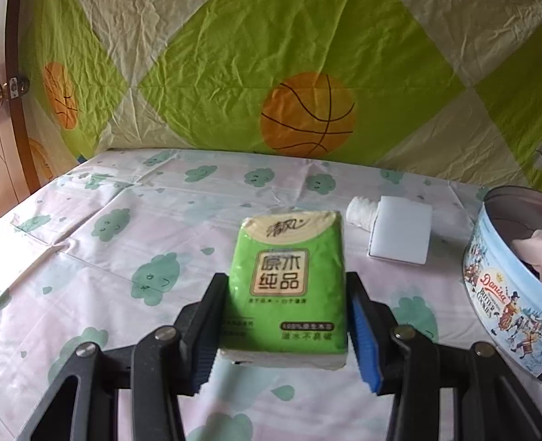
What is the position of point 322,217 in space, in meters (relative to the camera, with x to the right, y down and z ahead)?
(0.023, -0.001, 0.126)

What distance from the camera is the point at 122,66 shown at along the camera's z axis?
0.403 meters

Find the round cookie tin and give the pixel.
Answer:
(522,308)

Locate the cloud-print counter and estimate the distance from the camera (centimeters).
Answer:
(120, 225), 29.9 centimeters

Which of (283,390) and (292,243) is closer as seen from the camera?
(292,243)

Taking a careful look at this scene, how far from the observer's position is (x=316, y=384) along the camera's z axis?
153mm

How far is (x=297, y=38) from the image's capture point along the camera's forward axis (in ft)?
1.087

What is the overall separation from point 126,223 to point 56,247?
0.096 meters

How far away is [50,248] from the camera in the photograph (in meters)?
0.250

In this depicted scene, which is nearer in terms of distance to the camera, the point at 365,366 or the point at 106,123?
the point at 365,366

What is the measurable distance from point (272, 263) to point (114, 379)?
2.97 inches

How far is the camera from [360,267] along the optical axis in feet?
0.816

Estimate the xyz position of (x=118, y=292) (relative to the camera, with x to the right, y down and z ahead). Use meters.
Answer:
(-0.134, 0.064, 0.214)

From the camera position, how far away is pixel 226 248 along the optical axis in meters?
0.271

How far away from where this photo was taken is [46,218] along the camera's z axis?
30.9 cm

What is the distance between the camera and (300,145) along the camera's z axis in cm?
44.2

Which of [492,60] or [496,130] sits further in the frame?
[496,130]

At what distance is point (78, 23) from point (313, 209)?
1.937ft

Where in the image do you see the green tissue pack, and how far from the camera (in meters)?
(289,285), 0.105 meters

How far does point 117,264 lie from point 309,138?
331 mm
